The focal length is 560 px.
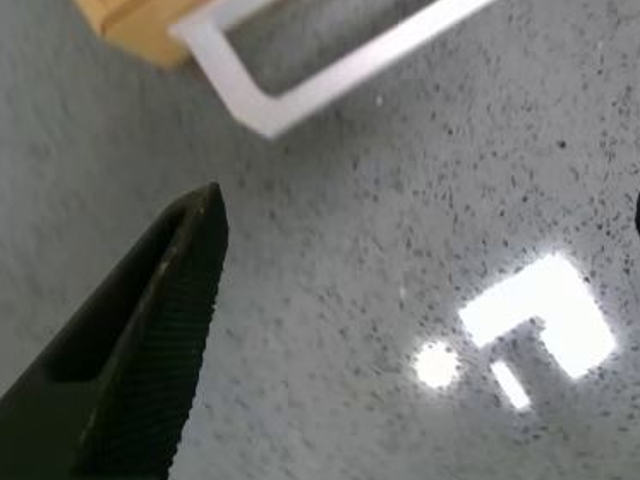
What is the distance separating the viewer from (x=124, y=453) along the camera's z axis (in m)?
0.079

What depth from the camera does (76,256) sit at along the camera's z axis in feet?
0.969

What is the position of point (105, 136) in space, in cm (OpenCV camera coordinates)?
(-10.5, -5.2, 28.7)

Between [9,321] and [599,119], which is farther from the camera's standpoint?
[9,321]

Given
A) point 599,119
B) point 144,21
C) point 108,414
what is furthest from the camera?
point 599,119

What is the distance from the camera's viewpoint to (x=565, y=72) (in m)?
0.261

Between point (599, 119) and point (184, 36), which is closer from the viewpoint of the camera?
point (184, 36)

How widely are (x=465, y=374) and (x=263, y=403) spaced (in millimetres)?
107

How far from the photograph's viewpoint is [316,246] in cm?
28.4

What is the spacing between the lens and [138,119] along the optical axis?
284 mm

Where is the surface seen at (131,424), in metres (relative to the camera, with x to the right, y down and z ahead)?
(-0.026, 0.025, 0.081)

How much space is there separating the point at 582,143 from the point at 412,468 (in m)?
0.192

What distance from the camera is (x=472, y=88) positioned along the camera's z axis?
26.7cm

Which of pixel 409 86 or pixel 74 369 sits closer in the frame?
pixel 74 369

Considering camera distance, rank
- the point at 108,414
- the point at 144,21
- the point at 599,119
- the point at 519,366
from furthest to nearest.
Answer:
1. the point at 519,366
2. the point at 599,119
3. the point at 144,21
4. the point at 108,414

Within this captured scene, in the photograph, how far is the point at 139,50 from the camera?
236mm

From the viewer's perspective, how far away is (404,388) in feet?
0.949

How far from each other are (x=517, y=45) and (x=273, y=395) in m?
0.217

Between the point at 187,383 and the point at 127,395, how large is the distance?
0.022m

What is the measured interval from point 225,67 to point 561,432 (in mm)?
248

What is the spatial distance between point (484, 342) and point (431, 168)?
0.094m

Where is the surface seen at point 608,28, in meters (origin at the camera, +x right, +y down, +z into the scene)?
(0.143, -0.106, 0.256)

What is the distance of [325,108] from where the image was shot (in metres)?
0.275
